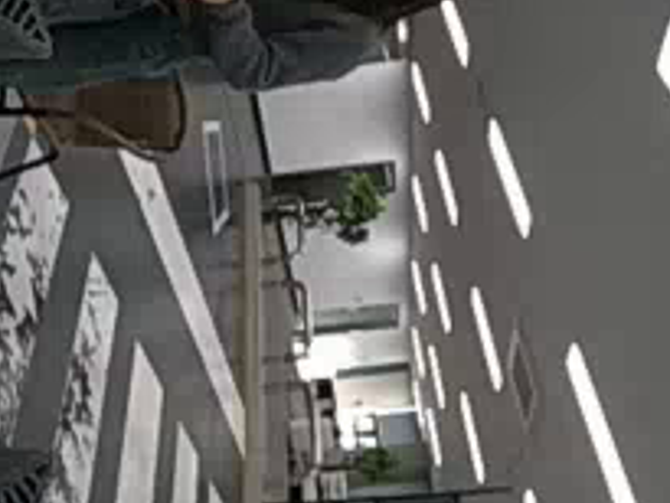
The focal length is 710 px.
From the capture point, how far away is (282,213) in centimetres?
1004.1

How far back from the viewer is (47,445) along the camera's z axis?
2.632 m

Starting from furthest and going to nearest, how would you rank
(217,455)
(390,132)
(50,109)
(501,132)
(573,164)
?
(390,132) → (501,132) → (217,455) → (573,164) → (50,109)

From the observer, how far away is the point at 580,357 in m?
4.766

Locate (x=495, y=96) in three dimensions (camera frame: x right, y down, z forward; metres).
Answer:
(1.396, -1.363, 6.265)

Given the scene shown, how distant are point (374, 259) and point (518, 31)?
17.508ft

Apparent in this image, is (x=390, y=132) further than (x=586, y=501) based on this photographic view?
Yes

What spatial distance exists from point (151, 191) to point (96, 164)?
994mm

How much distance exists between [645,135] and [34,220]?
282.9 cm

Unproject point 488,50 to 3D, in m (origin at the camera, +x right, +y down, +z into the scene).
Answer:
(1.369, -1.803, 6.396)

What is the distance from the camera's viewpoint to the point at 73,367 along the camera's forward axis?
2953 mm

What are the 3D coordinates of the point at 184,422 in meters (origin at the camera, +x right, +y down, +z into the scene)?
(-0.995, 1.133, 4.654)

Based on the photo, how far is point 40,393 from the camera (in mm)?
2622

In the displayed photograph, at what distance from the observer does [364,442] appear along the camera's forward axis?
36.050 ft

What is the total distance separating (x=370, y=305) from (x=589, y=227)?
630.8cm

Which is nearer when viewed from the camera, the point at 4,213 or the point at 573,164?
the point at 4,213

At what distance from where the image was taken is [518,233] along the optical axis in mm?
5990

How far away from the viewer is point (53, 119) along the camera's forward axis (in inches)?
75.08

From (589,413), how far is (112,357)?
3006 millimetres

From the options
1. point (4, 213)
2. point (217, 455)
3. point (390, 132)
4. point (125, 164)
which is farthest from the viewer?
point (390, 132)

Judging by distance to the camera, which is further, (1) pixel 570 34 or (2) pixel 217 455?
(2) pixel 217 455

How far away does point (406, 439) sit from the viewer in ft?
36.200

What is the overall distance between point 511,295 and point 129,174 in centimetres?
367.9
